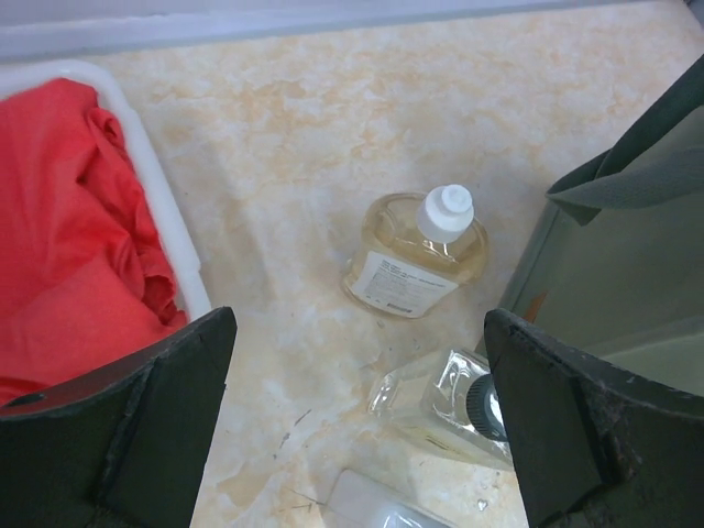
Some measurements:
**How far is it, along the gripper's heading, from the fingertips to the white cap?**
99 mm

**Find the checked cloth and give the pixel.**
no checked cloth visible

**Is a black cap visible? Yes or no?**
yes

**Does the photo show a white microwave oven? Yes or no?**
no

